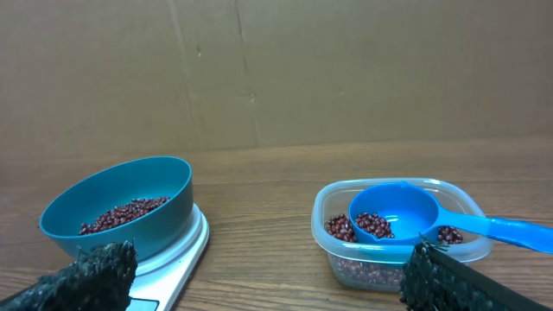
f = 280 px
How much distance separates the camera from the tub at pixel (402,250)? 23.5 cm
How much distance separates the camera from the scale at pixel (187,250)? 33.9 cm
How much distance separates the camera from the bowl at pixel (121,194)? 40.2 cm
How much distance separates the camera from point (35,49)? 66.0 cm
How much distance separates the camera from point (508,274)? 28.1 cm
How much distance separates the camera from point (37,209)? 53.0 cm
